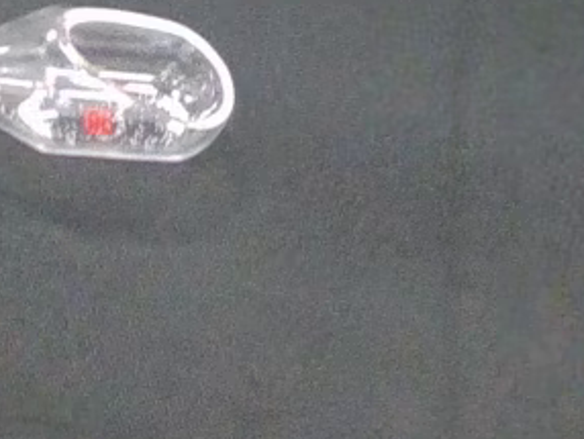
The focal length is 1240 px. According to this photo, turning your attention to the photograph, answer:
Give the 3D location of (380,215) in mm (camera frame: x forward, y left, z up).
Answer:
(327, -23, 1)

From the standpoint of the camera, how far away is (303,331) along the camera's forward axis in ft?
0.99

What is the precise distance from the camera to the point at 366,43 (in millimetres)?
361

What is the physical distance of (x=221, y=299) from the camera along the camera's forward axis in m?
0.30

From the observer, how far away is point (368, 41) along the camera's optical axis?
14.25 inches

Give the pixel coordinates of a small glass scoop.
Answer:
(82,101)

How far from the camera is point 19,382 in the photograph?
27.4 centimetres

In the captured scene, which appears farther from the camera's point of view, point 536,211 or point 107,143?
point 536,211

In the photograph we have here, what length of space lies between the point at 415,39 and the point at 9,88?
0.12m

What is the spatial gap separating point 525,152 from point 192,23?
10.0cm

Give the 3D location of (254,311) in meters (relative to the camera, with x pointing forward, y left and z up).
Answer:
(0.300, 0.009, -0.022)

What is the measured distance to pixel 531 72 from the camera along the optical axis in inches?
14.61

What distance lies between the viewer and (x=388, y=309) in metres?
0.31

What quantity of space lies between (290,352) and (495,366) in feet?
0.17

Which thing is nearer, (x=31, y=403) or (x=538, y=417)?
(x=31, y=403)

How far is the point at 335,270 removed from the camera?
1.028 ft

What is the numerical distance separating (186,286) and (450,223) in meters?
0.08

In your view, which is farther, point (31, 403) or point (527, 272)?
point (527, 272)
